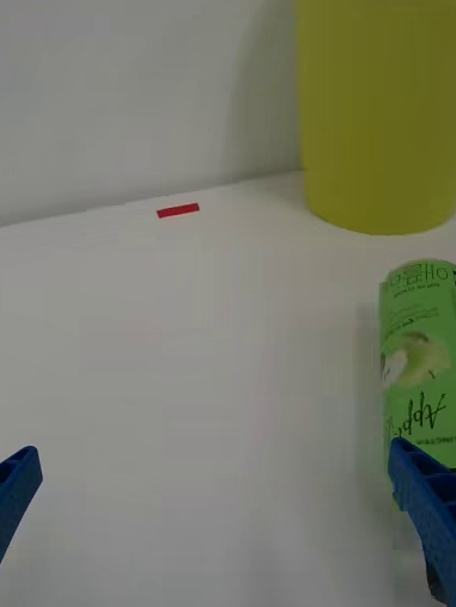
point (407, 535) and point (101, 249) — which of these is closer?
point (407, 535)

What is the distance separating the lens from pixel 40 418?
32.1cm

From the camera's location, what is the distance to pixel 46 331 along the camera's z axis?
15.39 inches

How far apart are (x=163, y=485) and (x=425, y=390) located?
16.0 cm

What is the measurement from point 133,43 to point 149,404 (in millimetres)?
348

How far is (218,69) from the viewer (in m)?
0.49

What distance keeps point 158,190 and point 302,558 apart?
43.3cm

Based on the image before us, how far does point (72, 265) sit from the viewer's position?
46.4 centimetres

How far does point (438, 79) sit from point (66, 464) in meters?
0.38

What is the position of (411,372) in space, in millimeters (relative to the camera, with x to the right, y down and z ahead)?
(101, 38, 260)

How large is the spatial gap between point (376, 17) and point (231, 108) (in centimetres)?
20.5

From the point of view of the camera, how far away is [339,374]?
334 mm

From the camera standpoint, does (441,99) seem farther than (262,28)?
No

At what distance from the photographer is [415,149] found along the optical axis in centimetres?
40.4

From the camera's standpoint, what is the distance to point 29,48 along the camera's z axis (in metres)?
0.44

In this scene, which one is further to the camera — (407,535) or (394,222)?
(394,222)

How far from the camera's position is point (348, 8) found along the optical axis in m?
0.35

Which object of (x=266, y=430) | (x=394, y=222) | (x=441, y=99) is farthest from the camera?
(x=394, y=222)

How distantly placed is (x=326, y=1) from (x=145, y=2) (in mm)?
177

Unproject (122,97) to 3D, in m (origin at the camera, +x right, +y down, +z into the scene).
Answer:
(-0.107, -0.210, 0.484)

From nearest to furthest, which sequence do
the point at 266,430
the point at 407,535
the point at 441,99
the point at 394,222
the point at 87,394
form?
the point at 407,535 → the point at 266,430 → the point at 87,394 → the point at 441,99 → the point at 394,222

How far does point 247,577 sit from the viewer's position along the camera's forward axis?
23.6 cm

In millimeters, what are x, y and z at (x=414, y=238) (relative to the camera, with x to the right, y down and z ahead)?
(180, -63, 460)
